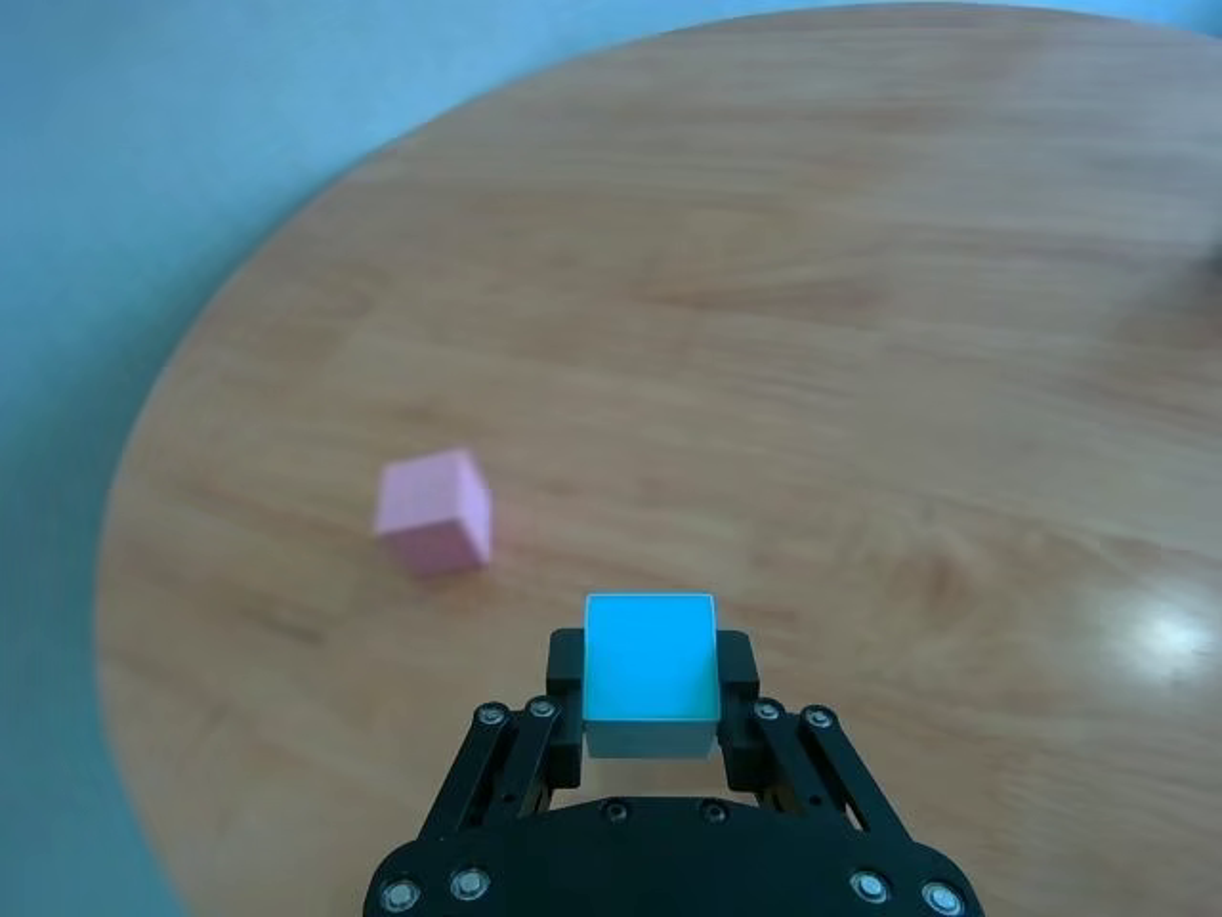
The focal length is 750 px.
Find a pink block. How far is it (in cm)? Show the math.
Location: (436, 511)
Opposite edges: (425, 456), (441, 574)
Size in the image = √((441 - 425)² + (574 - 456)²) = 119 px
Physical size ≈ 4.2 cm
Distance from the camera = focal length · physical size / size in the image = 750 · 4.2 / 119 = 26.5 cm
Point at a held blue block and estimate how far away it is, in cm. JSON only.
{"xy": [650, 673], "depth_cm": 16.3}
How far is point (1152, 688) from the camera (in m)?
0.200
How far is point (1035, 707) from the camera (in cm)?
20.3
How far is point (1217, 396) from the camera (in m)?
0.253
